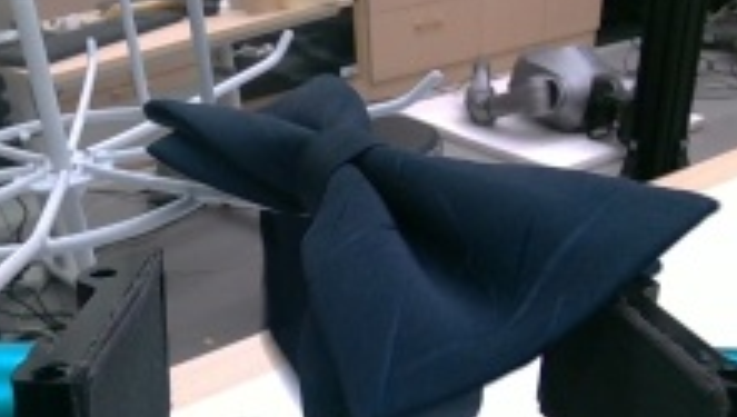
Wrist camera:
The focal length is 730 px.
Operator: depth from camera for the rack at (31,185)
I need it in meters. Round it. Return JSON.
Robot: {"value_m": 0.18}
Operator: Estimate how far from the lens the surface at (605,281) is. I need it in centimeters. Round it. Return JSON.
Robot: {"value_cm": 9}
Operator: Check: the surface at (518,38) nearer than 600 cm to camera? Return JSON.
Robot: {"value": true}
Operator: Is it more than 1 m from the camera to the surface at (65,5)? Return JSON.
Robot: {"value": true}
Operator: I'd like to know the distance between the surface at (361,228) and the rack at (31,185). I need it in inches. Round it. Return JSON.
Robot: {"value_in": 5}
